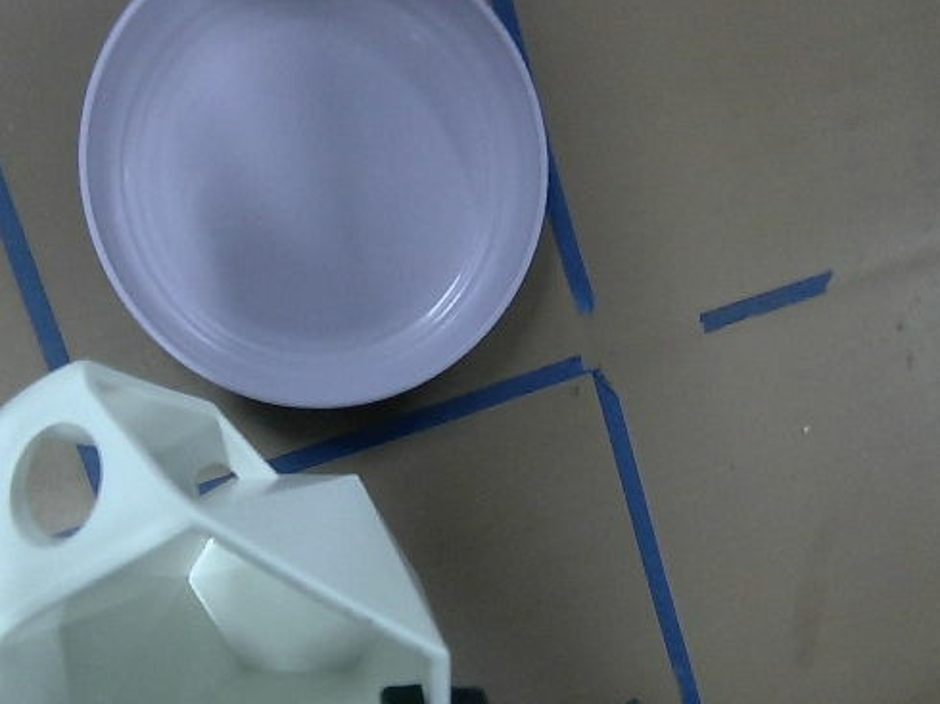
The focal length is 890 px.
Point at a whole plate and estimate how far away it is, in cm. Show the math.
Pixel: (315, 144)
Endpoints: (81, 179), (545, 179)
Span in pixels = 545 - 81 = 464 px
Actual span ~ 19.8 cm
Distance = focal length * actual span / span in pixels = 890 * 19.8 / 464 = 38.0 cm
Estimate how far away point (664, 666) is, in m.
0.454
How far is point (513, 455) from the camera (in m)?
0.428
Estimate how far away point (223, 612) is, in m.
0.239
